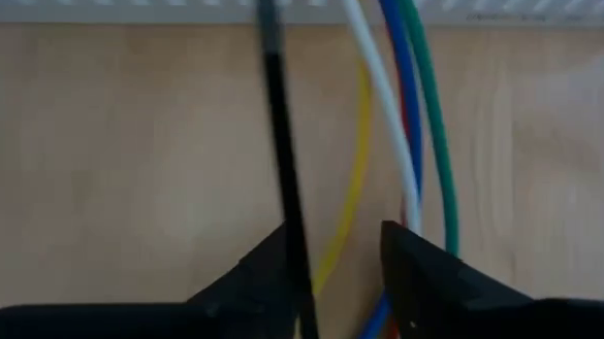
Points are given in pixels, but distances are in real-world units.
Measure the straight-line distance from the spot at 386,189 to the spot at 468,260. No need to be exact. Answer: 0.05 meters.
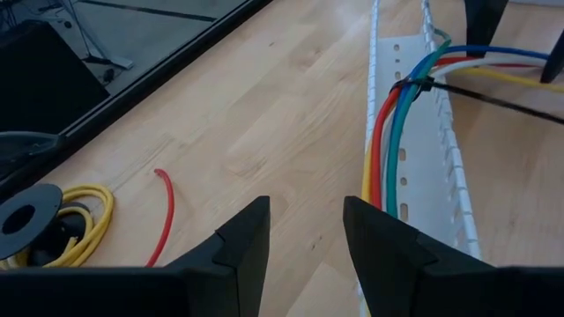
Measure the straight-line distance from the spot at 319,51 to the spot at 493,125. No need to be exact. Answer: 0.20 meters.
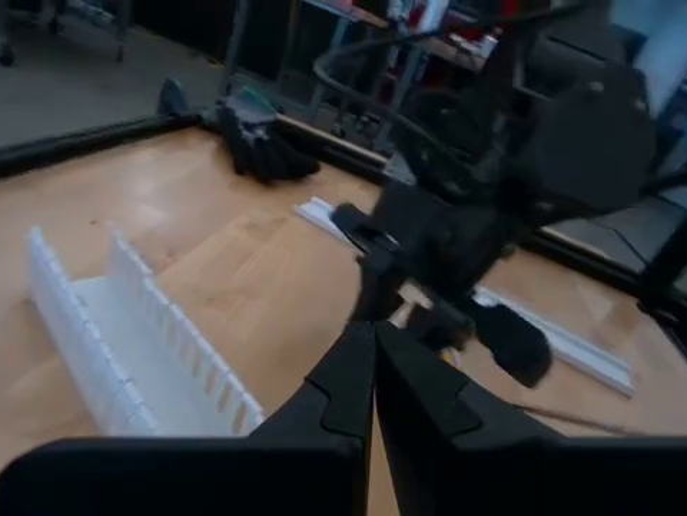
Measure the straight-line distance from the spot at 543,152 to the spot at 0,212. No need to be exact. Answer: 0.37 meters.
